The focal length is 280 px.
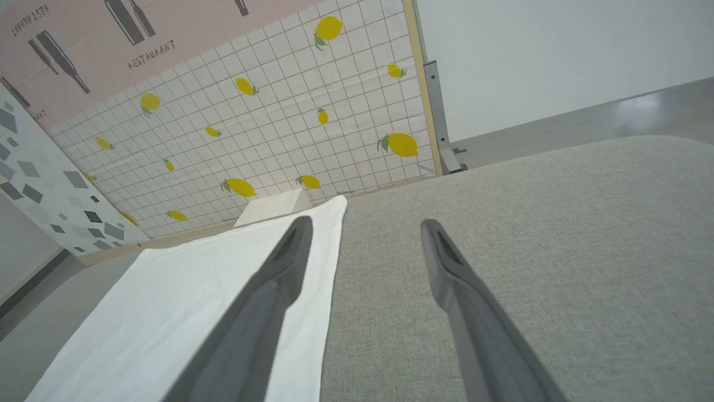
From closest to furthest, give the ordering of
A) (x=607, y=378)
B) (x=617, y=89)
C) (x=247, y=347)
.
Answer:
1. (x=247, y=347)
2. (x=607, y=378)
3. (x=617, y=89)

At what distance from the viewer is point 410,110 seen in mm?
781

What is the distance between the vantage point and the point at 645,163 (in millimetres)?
266

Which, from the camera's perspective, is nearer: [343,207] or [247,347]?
[247,347]

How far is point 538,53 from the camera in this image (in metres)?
0.832

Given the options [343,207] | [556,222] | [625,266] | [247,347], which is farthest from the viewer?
[343,207]

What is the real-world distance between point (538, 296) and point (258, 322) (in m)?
0.199

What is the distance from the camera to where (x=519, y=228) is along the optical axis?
24.7cm

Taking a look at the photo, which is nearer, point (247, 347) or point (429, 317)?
point (247, 347)

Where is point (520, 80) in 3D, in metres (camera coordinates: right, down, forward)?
(0.535, -0.386, 0.880)

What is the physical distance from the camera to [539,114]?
0.940m

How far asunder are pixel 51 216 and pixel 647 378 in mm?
1870

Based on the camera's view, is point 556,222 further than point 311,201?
No

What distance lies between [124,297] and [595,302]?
52.8 centimetres

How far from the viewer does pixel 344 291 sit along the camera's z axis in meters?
0.255

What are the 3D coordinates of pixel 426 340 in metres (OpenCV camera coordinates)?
(0.050, 0.099, 0.193)

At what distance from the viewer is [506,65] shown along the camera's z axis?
0.858 metres

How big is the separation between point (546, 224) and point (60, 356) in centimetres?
55.9

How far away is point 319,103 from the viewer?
796 millimetres

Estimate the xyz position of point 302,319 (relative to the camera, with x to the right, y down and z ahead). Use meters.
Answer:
(-0.048, 0.107, 0.244)

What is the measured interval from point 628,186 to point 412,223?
20.4 centimetres

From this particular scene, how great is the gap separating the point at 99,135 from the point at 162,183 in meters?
0.249

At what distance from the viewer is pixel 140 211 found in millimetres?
1117
